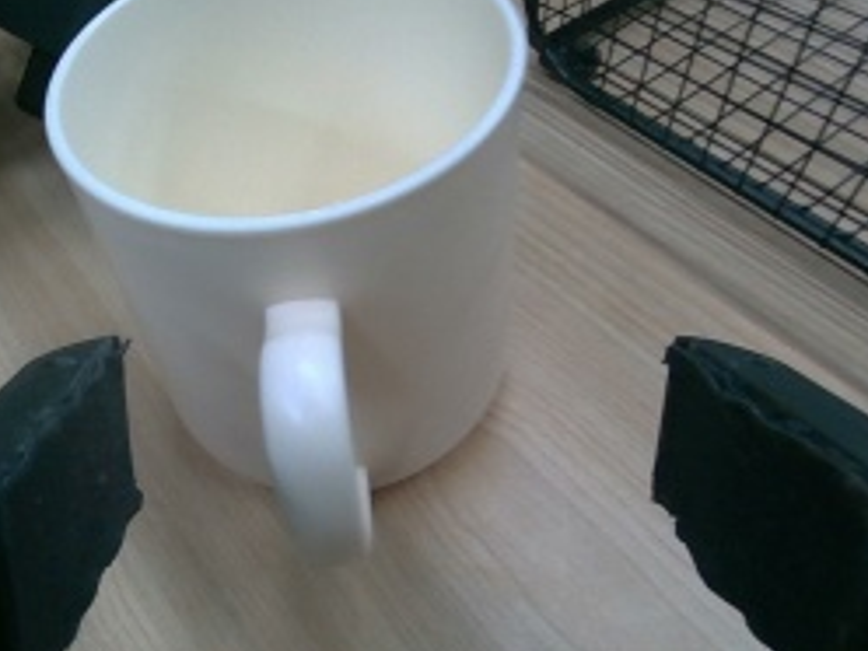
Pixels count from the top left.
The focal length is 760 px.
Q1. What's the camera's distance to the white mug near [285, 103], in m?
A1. approx. 0.172 meters

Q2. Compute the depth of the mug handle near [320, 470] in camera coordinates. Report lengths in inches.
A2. approx. 3.9 inches

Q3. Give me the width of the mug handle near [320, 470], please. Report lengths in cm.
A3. approx. 1.1 centimeters

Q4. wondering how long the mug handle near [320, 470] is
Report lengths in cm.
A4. approx. 3.8 centimeters

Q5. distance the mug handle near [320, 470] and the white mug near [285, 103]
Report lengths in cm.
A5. approx. 10.1 centimeters

